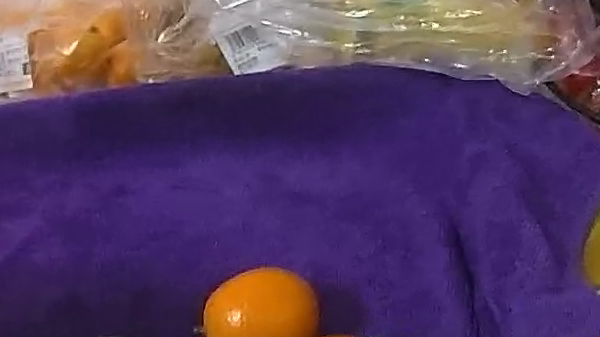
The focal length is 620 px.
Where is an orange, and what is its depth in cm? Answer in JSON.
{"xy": [263, 314], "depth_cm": 18.4}
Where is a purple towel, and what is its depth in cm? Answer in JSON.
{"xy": [435, 206], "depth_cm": 23.3}
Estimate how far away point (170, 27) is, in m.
0.305
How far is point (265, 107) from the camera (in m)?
0.277
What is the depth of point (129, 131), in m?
0.291
